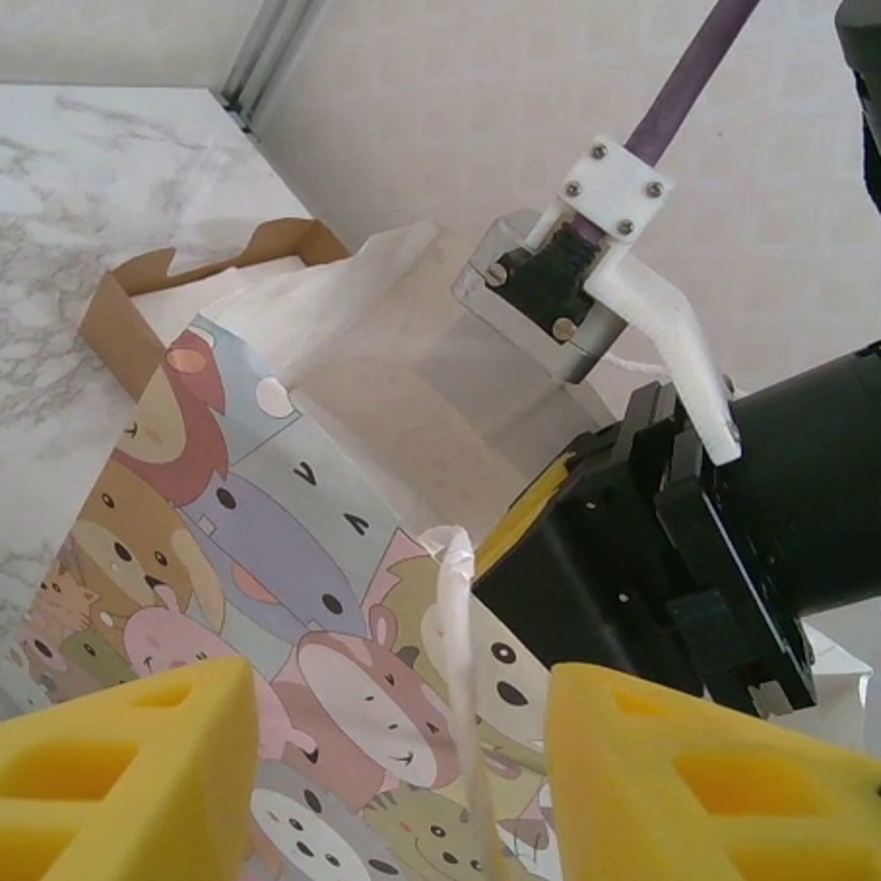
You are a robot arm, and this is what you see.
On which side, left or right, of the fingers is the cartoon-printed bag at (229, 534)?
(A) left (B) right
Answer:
A
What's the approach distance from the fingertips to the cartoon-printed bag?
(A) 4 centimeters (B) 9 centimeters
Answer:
B
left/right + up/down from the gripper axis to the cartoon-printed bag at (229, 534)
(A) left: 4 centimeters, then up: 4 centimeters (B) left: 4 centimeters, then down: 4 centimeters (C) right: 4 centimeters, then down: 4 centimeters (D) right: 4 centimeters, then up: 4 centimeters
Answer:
B
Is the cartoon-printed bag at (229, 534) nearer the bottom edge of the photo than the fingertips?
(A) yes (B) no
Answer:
B
